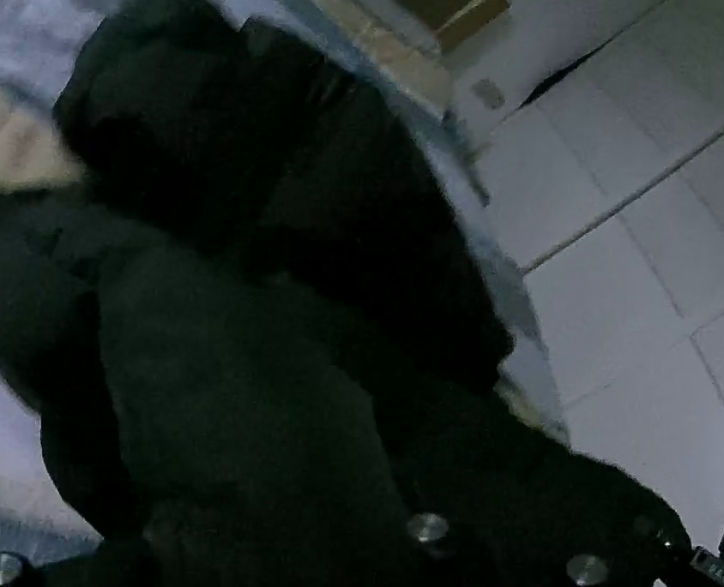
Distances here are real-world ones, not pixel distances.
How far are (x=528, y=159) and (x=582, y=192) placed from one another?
33.8cm

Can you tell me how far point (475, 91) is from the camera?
222.7 cm

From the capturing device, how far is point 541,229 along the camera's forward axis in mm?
1981

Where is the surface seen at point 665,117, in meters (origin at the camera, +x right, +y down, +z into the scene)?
(1.223, -0.679, 1.762)

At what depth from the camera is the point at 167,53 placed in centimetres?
32.1

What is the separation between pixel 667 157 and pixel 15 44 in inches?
79.46

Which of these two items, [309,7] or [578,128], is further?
[578,128]

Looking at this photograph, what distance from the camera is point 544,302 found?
1.842m

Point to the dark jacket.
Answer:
[235,313]

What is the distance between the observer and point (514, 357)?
855 mm

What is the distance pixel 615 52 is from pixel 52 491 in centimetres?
256.9

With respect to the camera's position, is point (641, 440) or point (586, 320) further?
point (586, 320)

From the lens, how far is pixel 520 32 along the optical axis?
2.027m

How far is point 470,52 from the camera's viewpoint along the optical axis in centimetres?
206.8

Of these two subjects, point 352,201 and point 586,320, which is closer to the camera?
point 352,201

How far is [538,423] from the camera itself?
78.6 cm

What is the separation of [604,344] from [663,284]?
0.287m

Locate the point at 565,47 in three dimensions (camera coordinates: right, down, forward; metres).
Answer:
(0.962, -1.107, 2.104)
